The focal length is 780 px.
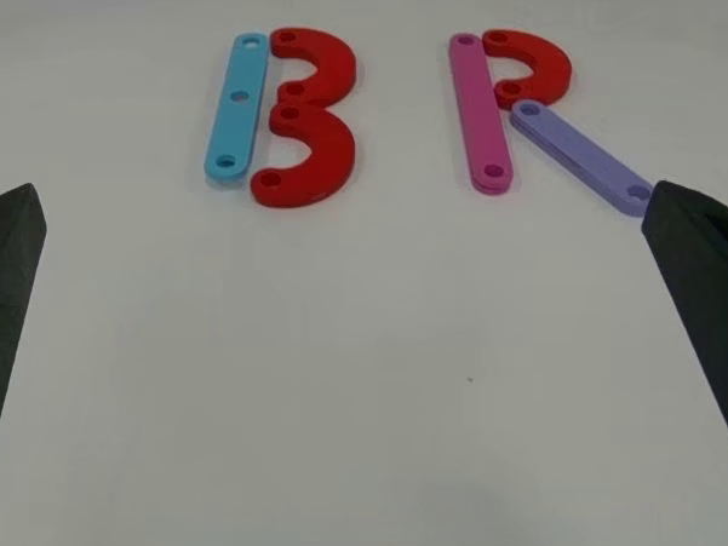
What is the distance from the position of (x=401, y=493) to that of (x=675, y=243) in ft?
0.532

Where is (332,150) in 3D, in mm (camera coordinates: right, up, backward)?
(-16, 58, -365)

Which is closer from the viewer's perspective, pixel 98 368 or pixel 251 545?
pixel 251 545

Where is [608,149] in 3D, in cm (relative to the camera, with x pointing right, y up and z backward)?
(11.6, 6.0, -38.3)

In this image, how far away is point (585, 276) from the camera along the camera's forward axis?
0.327m

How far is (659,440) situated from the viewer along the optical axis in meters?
0.278

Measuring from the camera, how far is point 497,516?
256 mm

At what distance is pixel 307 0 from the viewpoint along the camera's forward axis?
0.474 m

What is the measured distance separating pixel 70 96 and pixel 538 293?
0.261m

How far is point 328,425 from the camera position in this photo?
27.5 centimetres

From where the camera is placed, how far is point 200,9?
0.465 m

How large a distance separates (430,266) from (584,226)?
0.072m

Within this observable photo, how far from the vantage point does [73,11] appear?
1.510ft

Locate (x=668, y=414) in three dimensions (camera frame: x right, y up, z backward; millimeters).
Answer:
(105, -49, -284)

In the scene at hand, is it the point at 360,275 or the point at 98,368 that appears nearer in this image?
the point at 98,368

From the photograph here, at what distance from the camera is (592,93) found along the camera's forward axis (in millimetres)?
415

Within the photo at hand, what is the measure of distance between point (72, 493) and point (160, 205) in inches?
5.49

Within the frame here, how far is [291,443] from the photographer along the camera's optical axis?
269 mm

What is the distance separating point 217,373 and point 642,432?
15.0 centimetres

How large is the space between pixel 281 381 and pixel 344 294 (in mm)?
48

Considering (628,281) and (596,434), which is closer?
(596,434)

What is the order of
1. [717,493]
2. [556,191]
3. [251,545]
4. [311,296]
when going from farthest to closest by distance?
1. [556,191]
2. [311,296]
3. [717,493]
4. [251,545]

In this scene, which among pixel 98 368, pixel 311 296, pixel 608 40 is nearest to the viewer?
pixel 98 368
